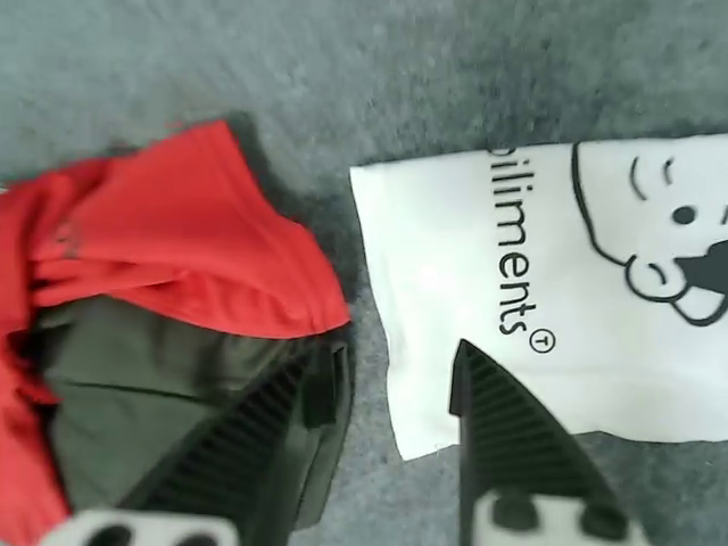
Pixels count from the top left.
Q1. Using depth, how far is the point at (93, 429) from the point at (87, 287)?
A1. They're about 6.9 cm apart.

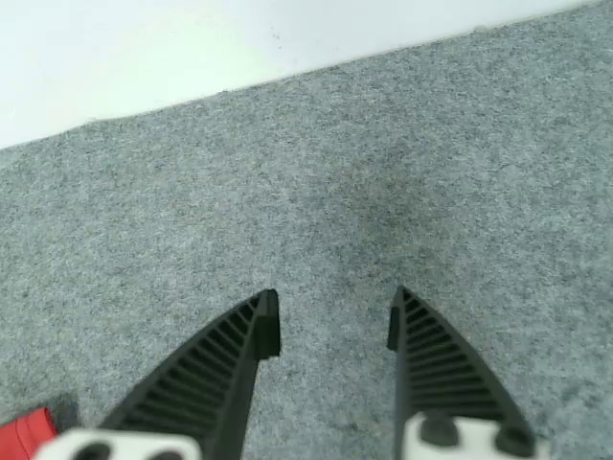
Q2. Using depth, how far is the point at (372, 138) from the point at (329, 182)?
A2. They're about 4.8 cm apart.

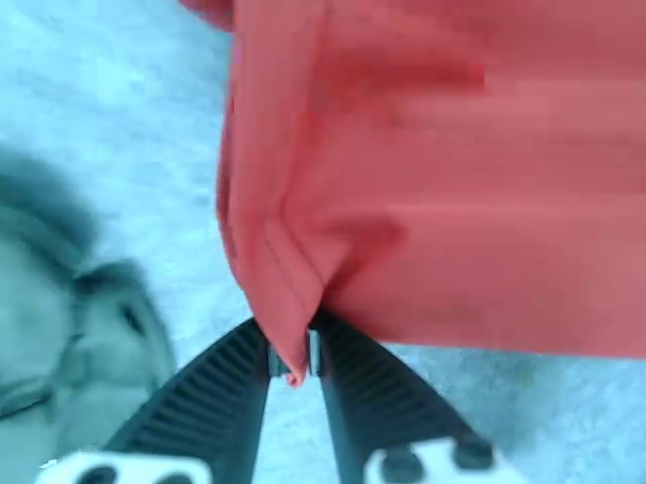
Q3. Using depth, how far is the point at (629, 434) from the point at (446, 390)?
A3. They're about 11.0 cm apart.

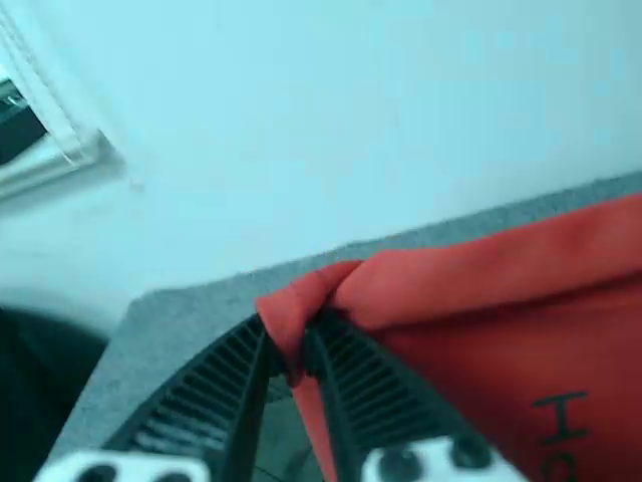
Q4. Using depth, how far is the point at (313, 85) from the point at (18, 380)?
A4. They're about 54.2 cm apart.

